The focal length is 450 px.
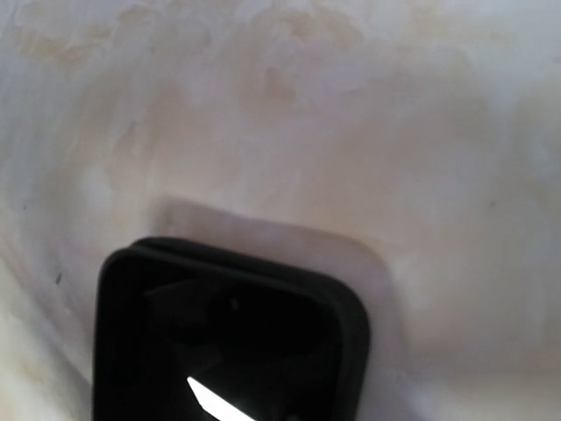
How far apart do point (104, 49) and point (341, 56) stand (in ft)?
0.29

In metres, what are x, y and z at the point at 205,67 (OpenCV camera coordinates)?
(-0.021, -0.042, 0.128)

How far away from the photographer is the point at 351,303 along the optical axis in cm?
10.0

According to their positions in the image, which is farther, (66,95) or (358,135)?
(66,95)

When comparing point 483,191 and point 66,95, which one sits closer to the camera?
point 483,191

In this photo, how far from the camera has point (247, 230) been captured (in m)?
0.12

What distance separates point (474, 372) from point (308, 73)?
3.26 inches

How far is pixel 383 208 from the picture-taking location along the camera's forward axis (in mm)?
103

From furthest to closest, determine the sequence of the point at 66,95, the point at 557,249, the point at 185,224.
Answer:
the point at 66,95
the point at 185,224
the point at 557,249

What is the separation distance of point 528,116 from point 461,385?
0.06 m

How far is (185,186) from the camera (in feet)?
0.42

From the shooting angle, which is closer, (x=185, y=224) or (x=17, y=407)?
(x=185, y=224)

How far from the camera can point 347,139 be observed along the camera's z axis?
0.11 meters

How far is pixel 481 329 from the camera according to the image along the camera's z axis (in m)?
0.09

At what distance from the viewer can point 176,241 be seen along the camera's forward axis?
0.408ft

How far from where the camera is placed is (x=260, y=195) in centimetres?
11.7

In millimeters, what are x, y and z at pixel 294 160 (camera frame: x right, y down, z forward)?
(5, -13, 114)

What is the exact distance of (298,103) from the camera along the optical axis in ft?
0.37

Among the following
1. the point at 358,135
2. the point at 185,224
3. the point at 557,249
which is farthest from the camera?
the point at 185,224

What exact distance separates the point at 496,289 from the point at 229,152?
3.01 inches

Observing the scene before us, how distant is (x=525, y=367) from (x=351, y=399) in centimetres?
4.0

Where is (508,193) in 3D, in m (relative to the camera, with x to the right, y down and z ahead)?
(0.050, -0.004, 0.090)

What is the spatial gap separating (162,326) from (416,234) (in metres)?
0.07
